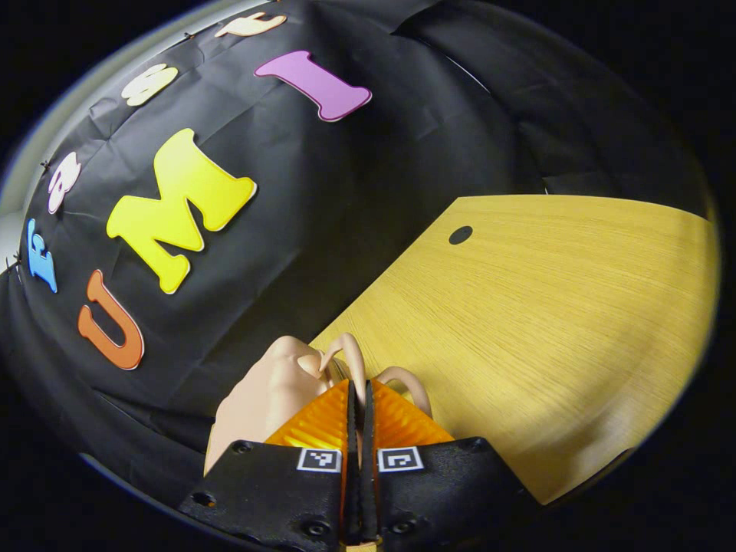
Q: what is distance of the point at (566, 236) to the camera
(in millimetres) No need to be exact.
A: Approximately 265 mm
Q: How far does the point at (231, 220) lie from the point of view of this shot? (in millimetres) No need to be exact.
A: Approximately 418 mm
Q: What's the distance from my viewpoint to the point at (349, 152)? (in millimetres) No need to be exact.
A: Approximately 439 mm
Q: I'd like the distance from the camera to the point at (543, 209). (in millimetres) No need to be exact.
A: Approximately 332 mm
